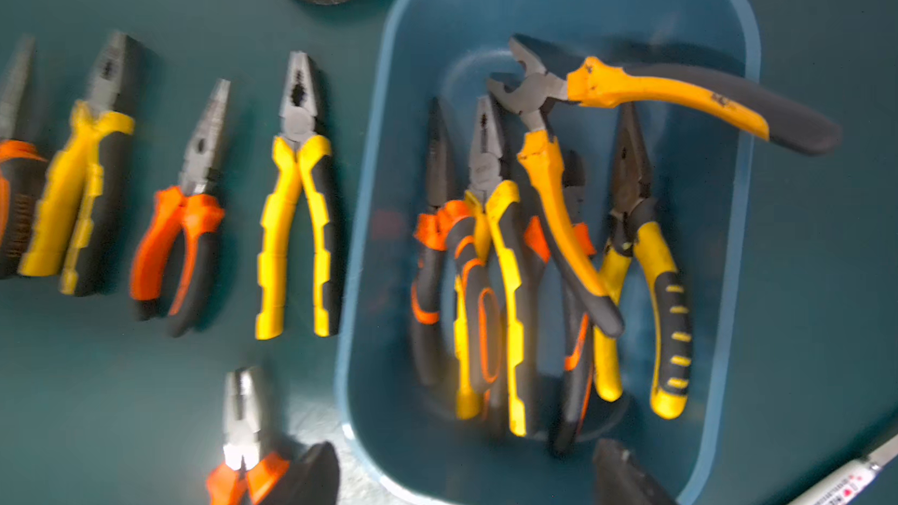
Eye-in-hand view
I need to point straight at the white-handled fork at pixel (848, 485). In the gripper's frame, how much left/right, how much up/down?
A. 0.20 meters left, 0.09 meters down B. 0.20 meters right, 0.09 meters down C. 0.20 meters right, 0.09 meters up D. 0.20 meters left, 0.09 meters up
B.

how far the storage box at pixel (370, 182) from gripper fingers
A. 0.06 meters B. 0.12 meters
B.

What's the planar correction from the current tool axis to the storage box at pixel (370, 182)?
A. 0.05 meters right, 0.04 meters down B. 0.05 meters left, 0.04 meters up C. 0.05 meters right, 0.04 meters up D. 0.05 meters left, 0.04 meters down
B.

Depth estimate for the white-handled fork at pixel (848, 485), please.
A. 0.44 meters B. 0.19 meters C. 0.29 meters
B.

